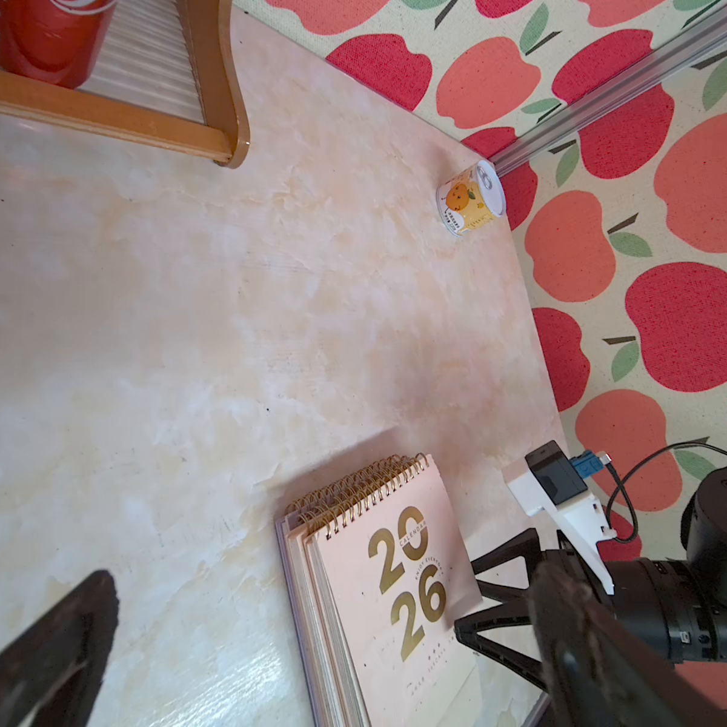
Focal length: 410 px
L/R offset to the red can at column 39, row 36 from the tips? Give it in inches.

6 in left

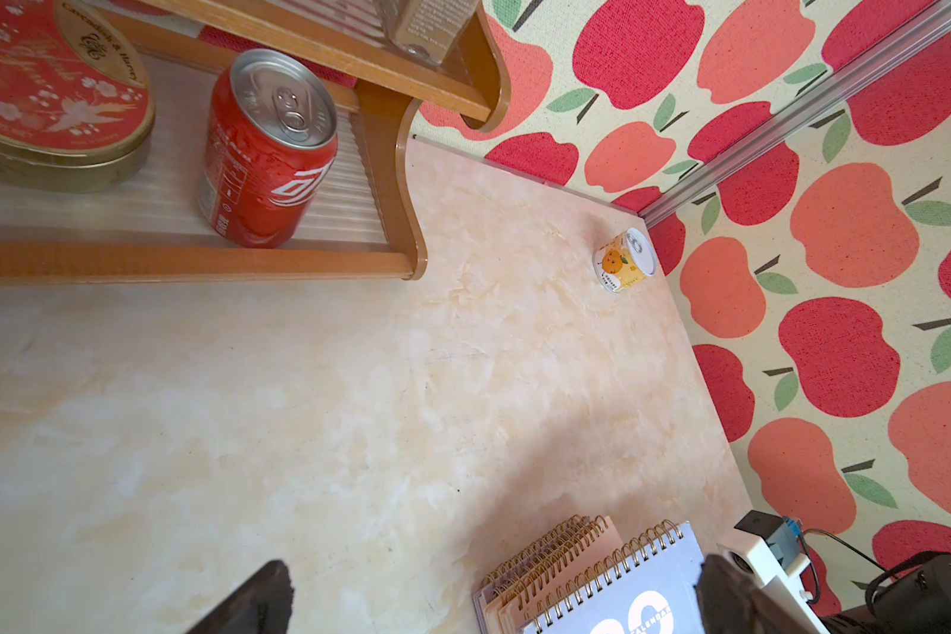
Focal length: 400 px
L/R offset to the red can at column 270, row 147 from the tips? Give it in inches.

5 in left

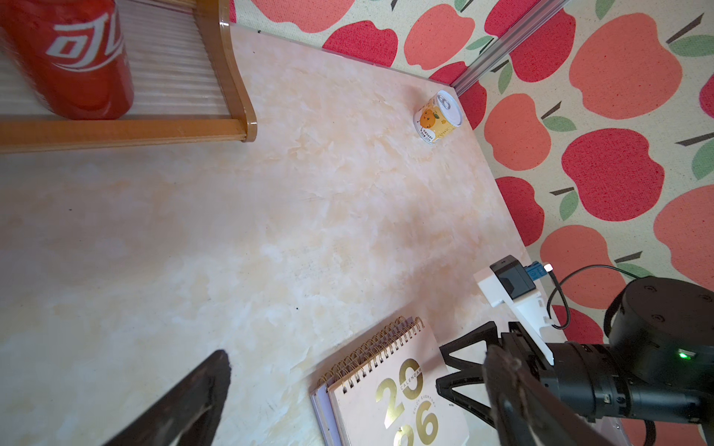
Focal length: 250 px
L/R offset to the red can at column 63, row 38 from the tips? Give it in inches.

7 in left

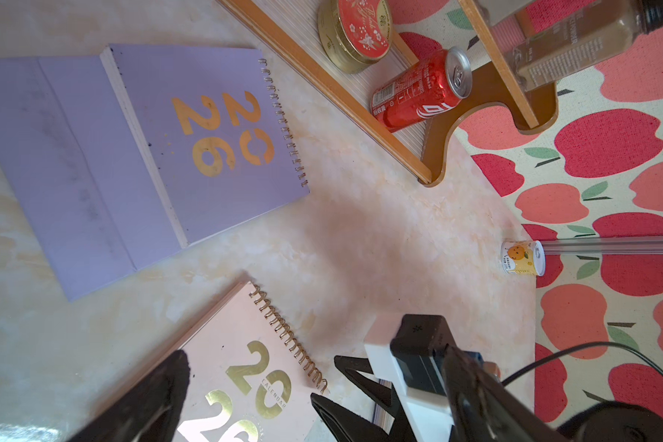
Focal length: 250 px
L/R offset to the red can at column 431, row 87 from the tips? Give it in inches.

5 in right

